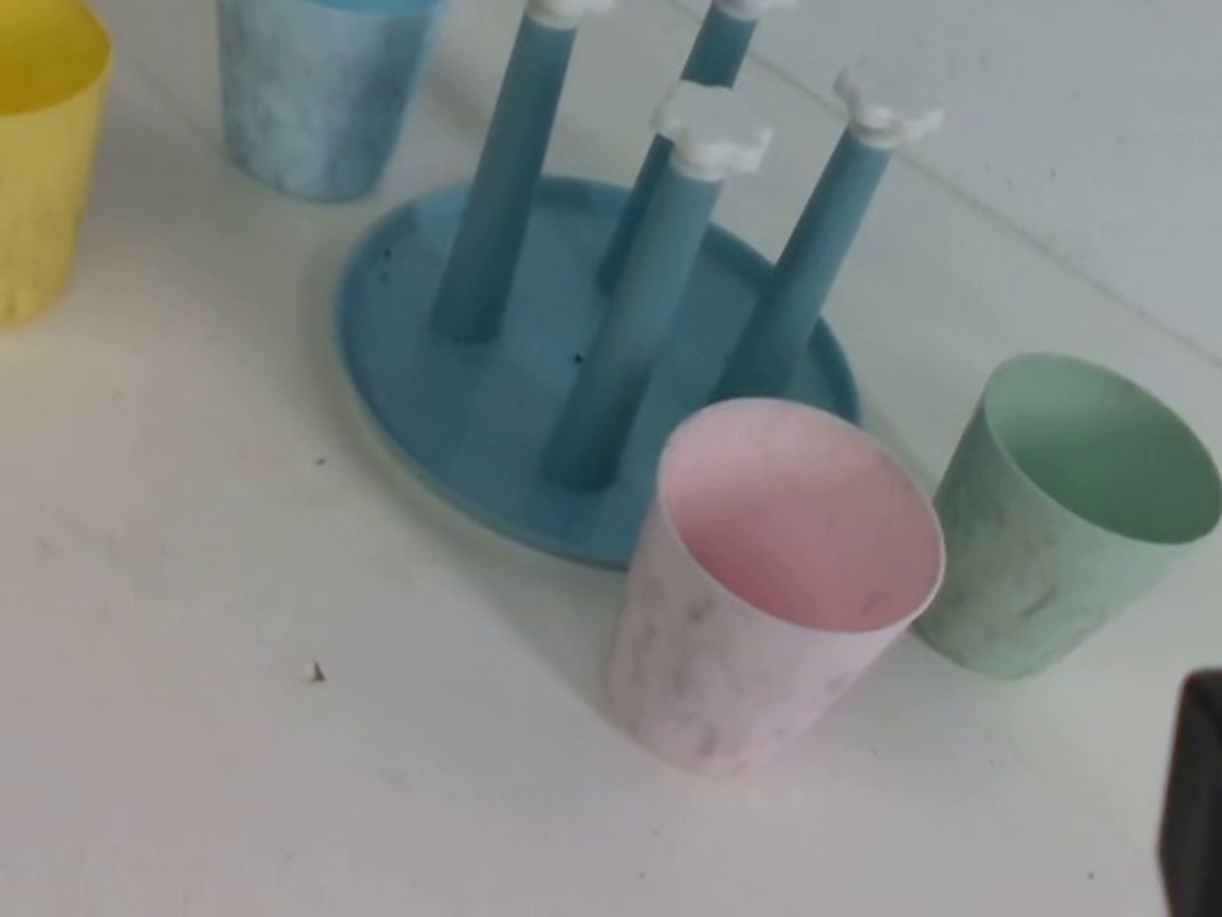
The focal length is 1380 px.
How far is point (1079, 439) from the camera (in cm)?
45.4
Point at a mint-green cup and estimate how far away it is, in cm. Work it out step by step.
Location: (1077, 489)
Edges: (995, 675), (1134, 385)
Span in pixels = √((1134 - 995)² + (675 - 385)²) = 322 px
Physical span ≈ 10.3 cm
Depth = focal length × physical span / span in pixels = 1380 × 10.3 / 322 = 44.1 cm
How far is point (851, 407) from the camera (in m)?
0.51
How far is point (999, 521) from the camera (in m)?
0.40
